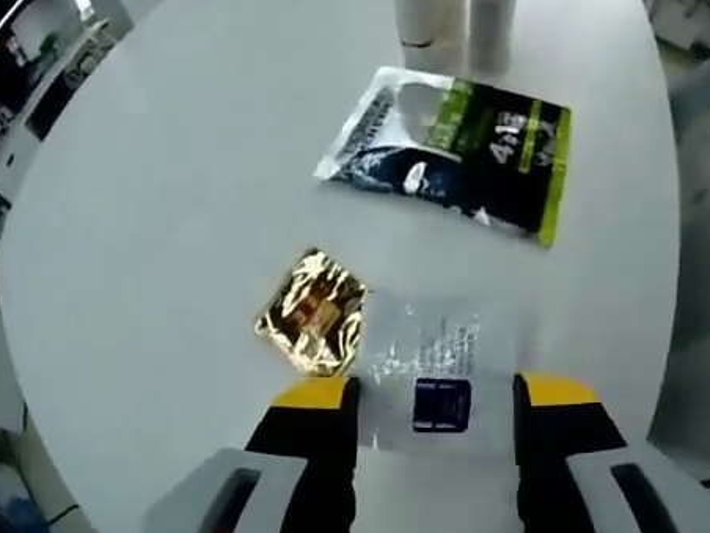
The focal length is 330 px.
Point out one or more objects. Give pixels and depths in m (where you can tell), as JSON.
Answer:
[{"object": "clear sachet", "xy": [429, 349]}, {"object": "white table", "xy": [173, 132], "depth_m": 0.296}, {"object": "green-and-black pouch", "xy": [456, 148], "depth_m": 0.201}, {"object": "gold sachet", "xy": [311, 310], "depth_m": 0.193}]

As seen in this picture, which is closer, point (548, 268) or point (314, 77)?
point (548, 268)

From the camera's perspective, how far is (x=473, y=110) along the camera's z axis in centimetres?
20.8

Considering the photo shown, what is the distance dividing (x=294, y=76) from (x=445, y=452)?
31.1 cm

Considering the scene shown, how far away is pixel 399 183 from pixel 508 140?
8.0 centimetres

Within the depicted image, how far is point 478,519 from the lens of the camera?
0.132 meters

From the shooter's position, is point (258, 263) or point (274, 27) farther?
point (274, 27)

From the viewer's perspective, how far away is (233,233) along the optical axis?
226 mm

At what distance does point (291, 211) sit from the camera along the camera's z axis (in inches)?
8.64

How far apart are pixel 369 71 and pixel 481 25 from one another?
0.345ft

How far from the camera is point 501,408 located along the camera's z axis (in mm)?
116

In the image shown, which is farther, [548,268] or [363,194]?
[363,194]

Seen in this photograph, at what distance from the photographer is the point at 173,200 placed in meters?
0.257

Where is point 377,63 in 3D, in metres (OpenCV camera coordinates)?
(0.013, -0.177, 0.254)

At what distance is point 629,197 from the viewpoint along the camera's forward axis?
16.2cm

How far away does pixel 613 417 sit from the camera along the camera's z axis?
129 millimetres

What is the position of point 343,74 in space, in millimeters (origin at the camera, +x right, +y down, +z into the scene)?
(-17, -166, 258)

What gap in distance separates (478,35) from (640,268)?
202mm
